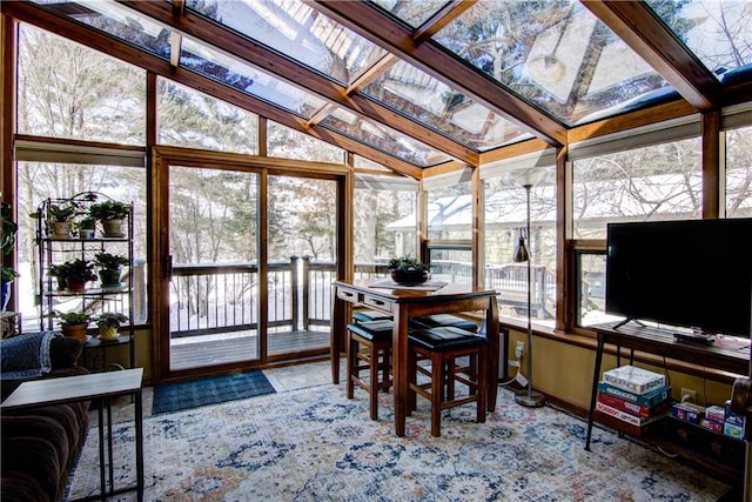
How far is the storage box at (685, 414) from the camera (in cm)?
220.9
